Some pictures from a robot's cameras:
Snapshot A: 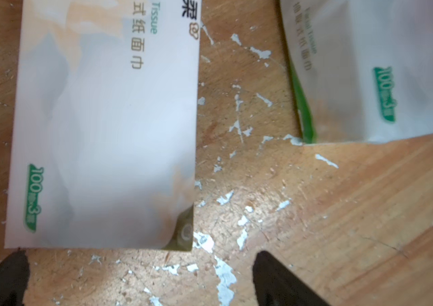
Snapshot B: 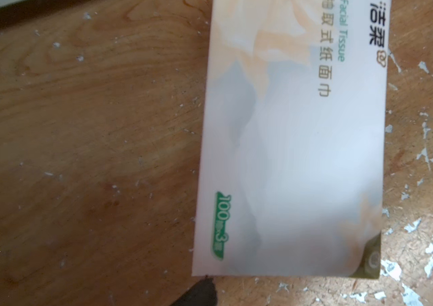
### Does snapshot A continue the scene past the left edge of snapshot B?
No.

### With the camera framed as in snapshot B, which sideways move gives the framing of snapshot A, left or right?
Right.

